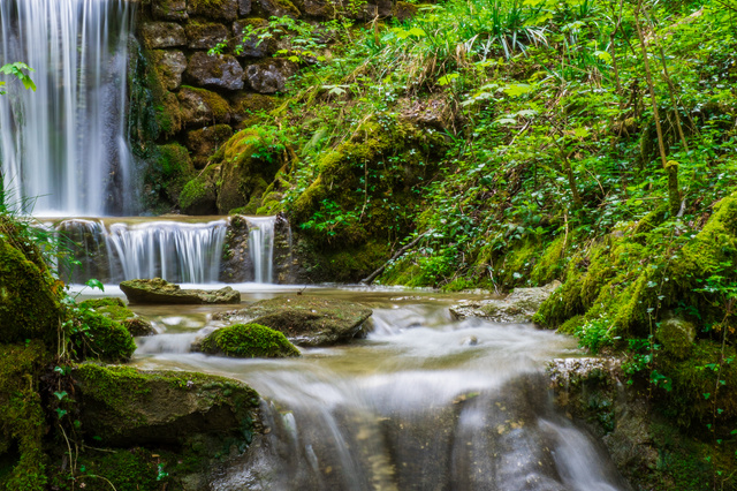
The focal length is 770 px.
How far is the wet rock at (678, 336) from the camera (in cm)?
363.3
